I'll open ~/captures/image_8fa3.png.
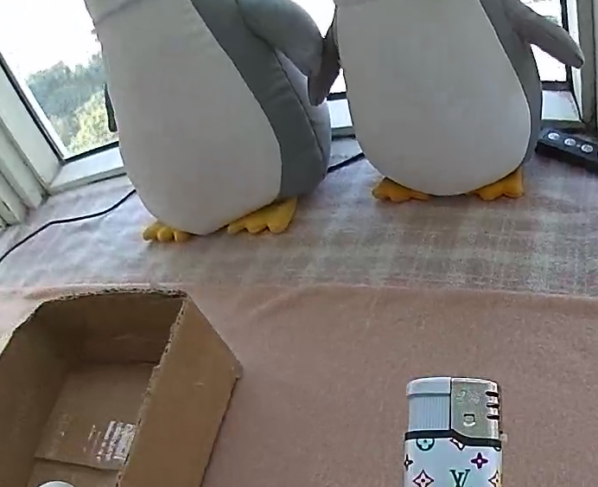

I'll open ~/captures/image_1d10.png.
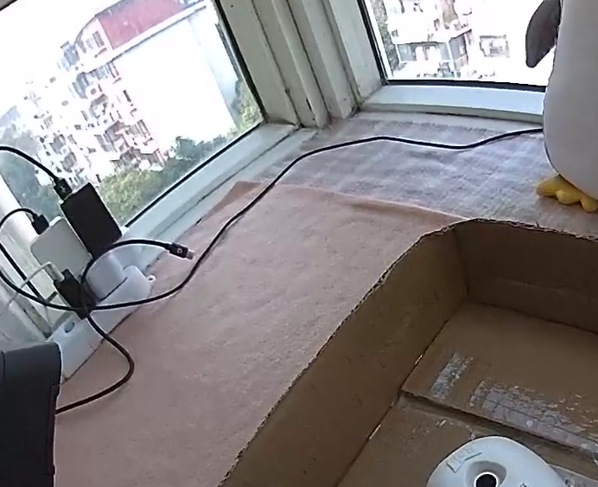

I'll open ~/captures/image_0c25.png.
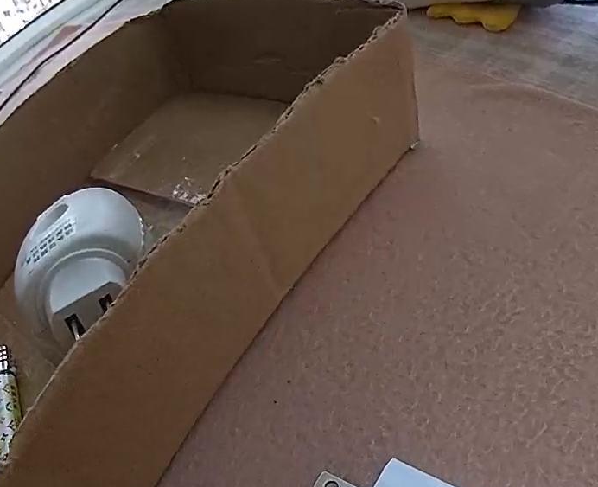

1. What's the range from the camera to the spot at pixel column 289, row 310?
around 18.4cm
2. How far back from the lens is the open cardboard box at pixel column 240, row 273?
around 15.8cm
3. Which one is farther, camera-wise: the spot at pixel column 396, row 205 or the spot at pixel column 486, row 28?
the spot at pixel column 486, row 28
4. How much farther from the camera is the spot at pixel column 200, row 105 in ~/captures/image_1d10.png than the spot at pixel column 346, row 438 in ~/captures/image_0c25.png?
49.6cm
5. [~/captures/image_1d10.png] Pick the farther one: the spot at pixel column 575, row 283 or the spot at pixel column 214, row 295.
the spot at pixel column 214, row 295
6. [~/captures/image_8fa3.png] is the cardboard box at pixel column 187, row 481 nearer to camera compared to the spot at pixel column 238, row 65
yes
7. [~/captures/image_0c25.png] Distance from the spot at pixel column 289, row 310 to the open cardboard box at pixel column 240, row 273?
around 3.3cm
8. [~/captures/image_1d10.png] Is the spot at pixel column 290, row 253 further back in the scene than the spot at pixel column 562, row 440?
yes
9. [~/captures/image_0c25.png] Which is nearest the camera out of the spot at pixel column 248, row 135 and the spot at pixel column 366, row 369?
the spot at pixel column 366, row 369
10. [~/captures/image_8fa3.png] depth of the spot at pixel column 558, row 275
around 27.3cm
